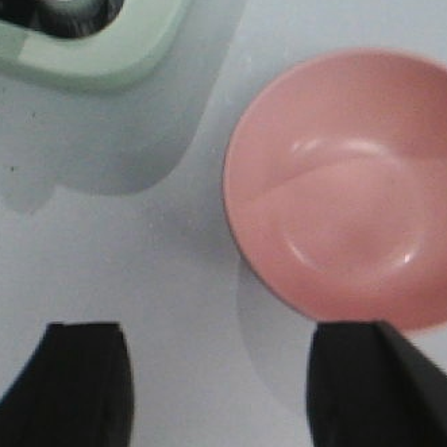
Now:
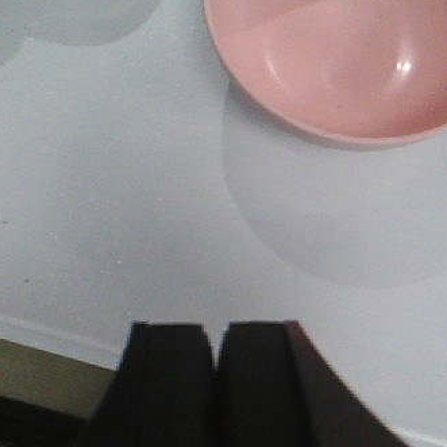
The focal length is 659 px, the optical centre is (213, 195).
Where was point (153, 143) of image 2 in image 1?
[172, 297]
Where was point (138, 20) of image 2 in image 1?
[162, 174]
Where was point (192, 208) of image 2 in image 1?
[207, 364]
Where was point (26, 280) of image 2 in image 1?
hidden
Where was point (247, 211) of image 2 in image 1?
[259, 368]
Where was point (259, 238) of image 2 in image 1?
[270, 396]
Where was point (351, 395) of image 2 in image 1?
on the gripper
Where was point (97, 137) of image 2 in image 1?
[120, 288]
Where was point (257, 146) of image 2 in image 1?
[270, 303]
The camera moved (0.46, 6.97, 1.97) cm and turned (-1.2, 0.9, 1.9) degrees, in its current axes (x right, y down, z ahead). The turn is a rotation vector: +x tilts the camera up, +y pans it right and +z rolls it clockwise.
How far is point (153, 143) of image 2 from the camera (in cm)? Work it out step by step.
In image 1: (172, 297)
Lens distortion: small
With the camera's turn undone = (172, 297) rotated by (1.2, -0.9, -1.9) degrees = (165, 284)
Disparity in y = 284 - 143 = 141 px
Pixels from centre = 284 - 195 = 89 px
Depth = (focal length × move down - pixels from centre × move ahead) / disparity = (659 × 6.97 - 89 × 1.97) / 141 = (4593.23 - 175.33) / 141 = 4417.9 / 141 = 31.3 cm
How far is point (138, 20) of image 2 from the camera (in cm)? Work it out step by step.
In image 1: (162, 174)
Lens distortion: small
With the camera's turn undone = (162, 174) rotated by (1.2, -0.9, -1.9) degrees = (151, 162)
Disparity in y = 162 - 20 = 142 px
Pixels from centre = 162 - 195 = -33 px
Depth = (focal length × move down - pixels from centre × move ahead) / disparity = (659 × 6.97 - (-33) × 1.97) / 142 = (4593.23 - (-65.01)) / 142 = 4658.24 / 142 = 32.8 cm
